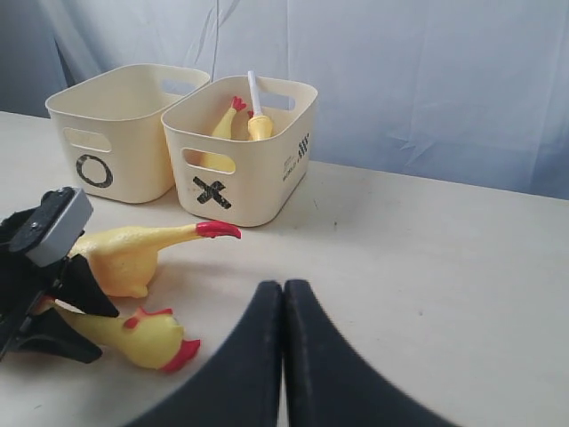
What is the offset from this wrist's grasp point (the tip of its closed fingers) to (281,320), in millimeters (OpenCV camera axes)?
(0, -4, -25)

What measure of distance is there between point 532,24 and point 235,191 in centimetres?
54.2

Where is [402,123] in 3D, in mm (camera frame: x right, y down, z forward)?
(233, -139, 858)

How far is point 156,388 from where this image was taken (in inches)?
16.60

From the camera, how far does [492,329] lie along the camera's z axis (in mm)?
485

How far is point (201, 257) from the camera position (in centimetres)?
57.9

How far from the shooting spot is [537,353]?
18.06 inches

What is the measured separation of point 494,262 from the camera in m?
0.58

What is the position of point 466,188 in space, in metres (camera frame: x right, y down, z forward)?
(0.306, -0.011, 0.737)

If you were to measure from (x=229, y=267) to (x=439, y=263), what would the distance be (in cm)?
27.3

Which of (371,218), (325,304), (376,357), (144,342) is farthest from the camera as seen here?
(371,218)

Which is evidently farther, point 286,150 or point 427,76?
point 427,76

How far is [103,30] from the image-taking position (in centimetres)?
101.4

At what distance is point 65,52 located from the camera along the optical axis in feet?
4.01

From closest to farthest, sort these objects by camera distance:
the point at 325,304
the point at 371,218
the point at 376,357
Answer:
the point at 376,357 < the point at 325,304 < the point at 371,218

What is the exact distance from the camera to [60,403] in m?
0.41

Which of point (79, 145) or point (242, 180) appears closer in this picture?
point (242, 180)

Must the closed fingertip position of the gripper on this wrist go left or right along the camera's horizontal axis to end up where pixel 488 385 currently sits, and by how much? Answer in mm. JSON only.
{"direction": "right", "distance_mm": 199}

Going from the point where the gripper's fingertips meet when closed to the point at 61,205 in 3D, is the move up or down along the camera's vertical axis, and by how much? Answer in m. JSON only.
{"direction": "up", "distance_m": 0.023}

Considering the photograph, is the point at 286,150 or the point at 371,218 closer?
the point at 286,150

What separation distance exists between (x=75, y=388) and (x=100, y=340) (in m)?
0.05

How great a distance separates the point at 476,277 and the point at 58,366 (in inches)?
19.04

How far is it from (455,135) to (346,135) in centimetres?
21.0

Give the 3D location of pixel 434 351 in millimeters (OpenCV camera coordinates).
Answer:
(157, 164, 460)

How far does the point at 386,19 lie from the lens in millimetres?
762

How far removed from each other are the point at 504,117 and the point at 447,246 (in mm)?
326

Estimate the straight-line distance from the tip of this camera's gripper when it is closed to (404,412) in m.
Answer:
0.06
